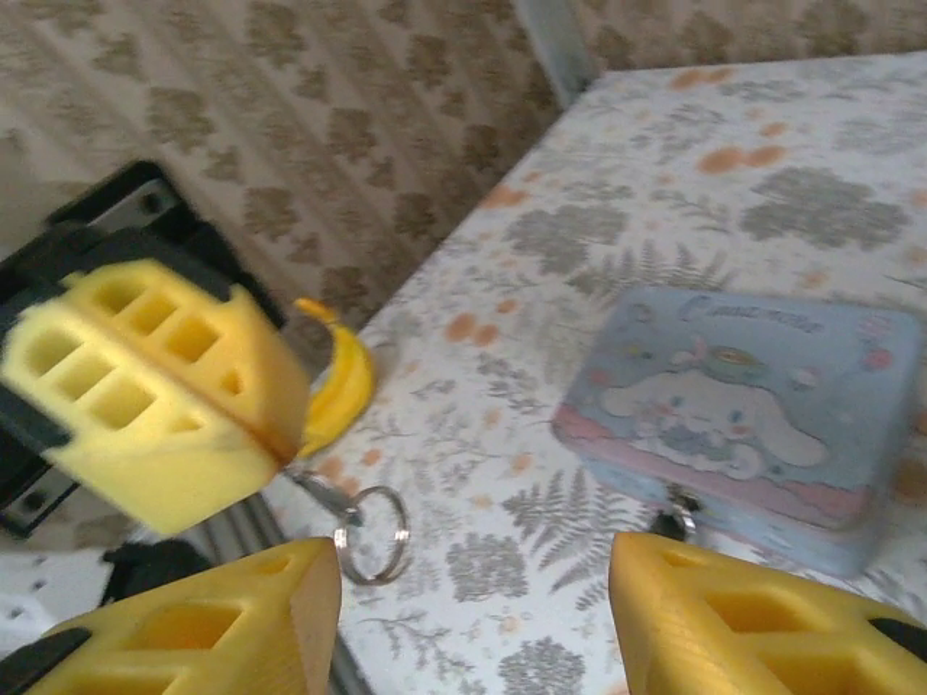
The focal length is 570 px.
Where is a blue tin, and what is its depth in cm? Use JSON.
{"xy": [753, 413], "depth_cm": 30.1}
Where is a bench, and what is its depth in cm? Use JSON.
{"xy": [449, 435], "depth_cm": 51.6}
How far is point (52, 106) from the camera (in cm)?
53.4
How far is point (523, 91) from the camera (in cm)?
82.2
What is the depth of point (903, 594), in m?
0.28
